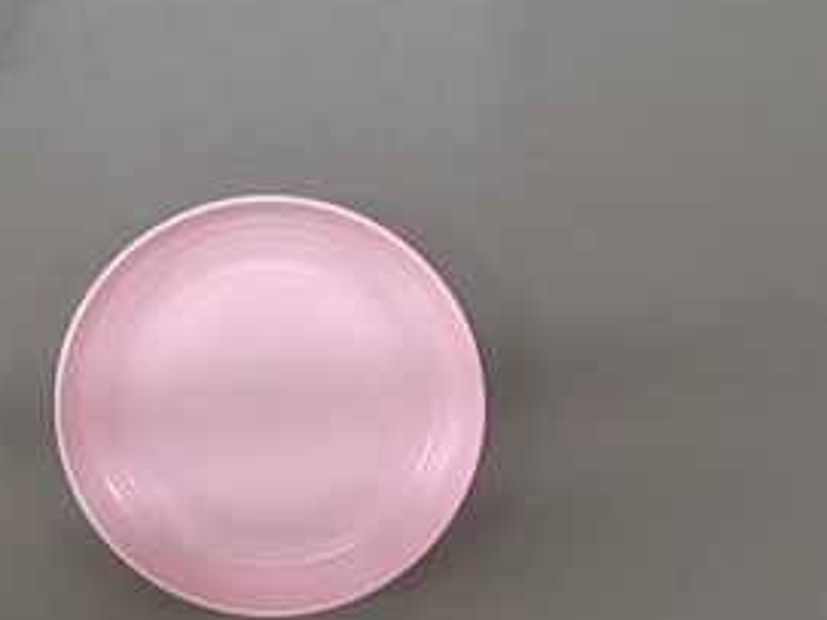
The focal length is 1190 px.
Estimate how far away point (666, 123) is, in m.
0.549
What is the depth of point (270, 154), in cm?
55.4
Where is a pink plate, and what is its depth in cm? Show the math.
Pixel: (270, 383)
Endpoints: (56, 406), (483, 406)
Size in pixels = 483 − 56 = 427 px
Real size ≈ 19.8 cm
Distance = focal length × real size / size in pixels = 1190 × 19.8 / 427 = 55.2 cm
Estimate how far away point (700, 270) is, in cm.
55.9
